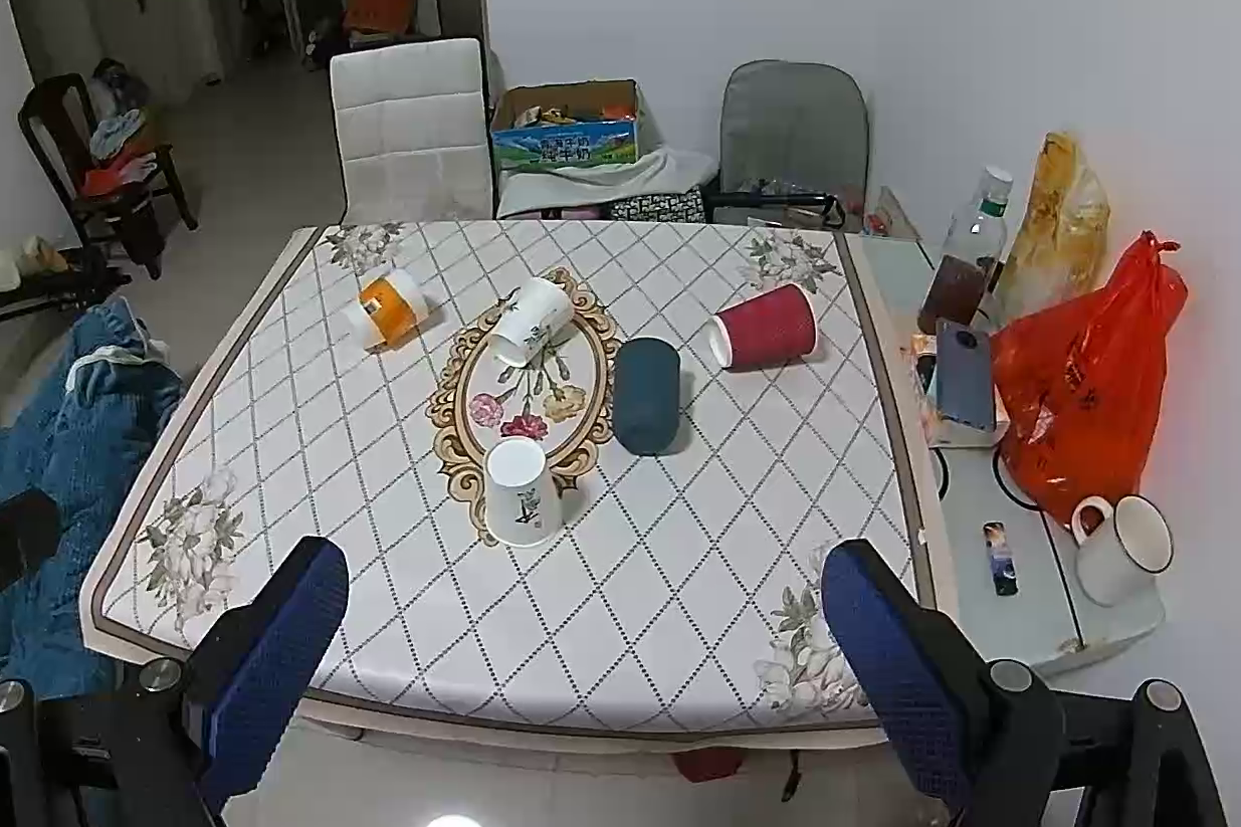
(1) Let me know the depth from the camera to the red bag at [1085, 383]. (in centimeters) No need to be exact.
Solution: 48 cm
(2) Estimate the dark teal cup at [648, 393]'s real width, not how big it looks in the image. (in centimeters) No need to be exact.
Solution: 7 cm
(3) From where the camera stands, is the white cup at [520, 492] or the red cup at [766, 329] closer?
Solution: the white cup
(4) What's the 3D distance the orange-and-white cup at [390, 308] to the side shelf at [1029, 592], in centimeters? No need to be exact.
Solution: 80 cm
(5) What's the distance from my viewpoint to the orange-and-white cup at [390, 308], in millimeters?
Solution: 713 mm
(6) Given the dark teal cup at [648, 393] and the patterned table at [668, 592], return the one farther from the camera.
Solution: the dark teal cup
